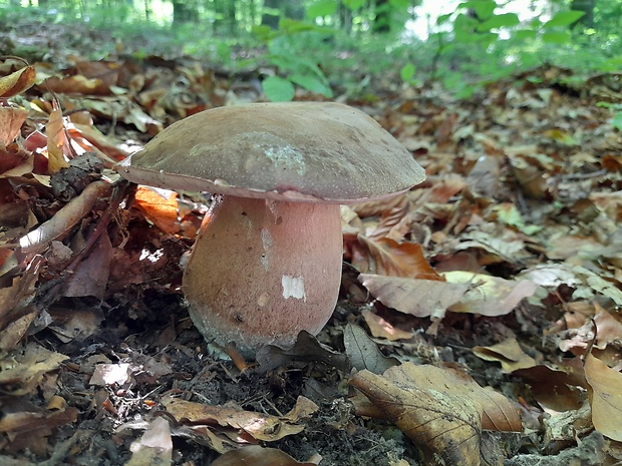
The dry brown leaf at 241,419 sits 9.6 inches from the camera.
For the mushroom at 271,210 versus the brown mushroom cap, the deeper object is the mushroom.
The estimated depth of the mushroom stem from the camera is 10.9 inches.
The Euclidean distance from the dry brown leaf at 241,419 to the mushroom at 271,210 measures 3.4 inches.
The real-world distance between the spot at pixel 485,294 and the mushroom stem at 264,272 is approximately 5.8 inches.
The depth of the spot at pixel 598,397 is 10.1 inches.
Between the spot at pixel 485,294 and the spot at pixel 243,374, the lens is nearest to the spot at pixel 243,374.
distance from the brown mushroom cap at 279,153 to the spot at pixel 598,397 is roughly 6.3 inches
